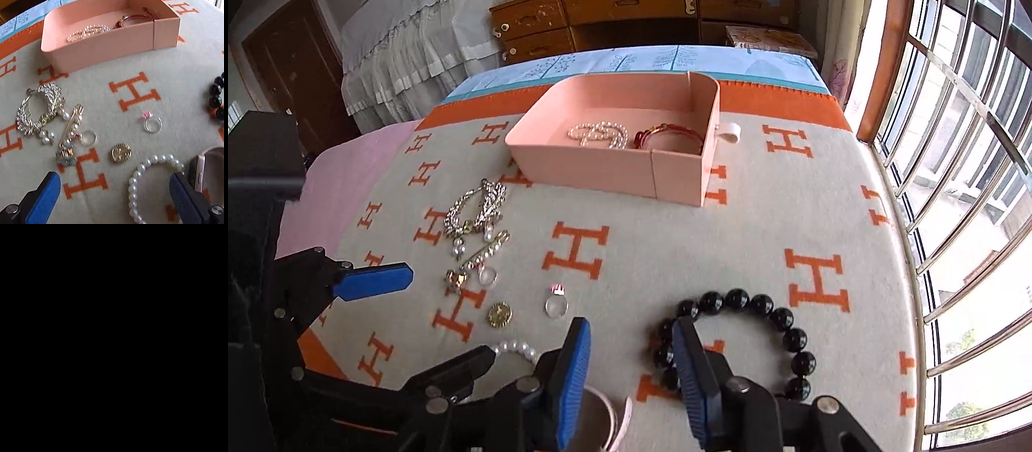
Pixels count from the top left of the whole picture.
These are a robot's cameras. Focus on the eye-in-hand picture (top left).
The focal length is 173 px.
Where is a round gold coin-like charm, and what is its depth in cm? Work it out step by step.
Location: (121, 153)
Endpoints: (108, 153), (131, 153)
Size in the image = 131 - 108 = 23 px
Physical size ≈ 2.3 cm
Distance from the camera = focal length × physical size / size in the image = 173 × 2.3 / 23 = 17.3 cm
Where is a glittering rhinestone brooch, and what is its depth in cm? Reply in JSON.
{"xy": [40, 111], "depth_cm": 20.5}
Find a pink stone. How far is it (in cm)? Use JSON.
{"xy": [151, 123], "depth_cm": 17.5}
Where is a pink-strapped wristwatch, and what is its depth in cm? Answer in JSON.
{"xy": [217, 178], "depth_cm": 14.3}
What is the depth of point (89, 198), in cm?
15.8
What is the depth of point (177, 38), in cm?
19.5
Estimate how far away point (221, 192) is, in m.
0.14
